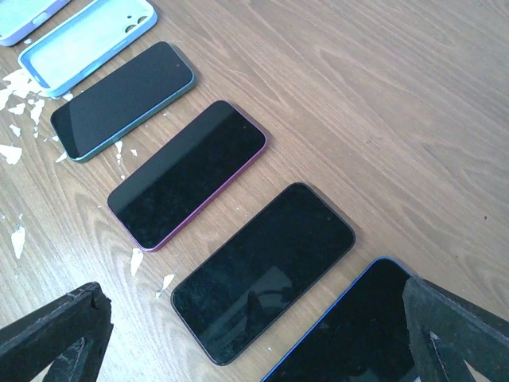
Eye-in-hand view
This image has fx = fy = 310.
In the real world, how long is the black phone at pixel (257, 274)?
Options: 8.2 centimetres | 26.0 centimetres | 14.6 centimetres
14.6 centimetres
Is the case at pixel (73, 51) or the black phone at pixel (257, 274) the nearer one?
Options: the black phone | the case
the black phone
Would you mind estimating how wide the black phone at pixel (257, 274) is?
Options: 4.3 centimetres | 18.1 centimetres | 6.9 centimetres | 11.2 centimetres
6.9 centimetres
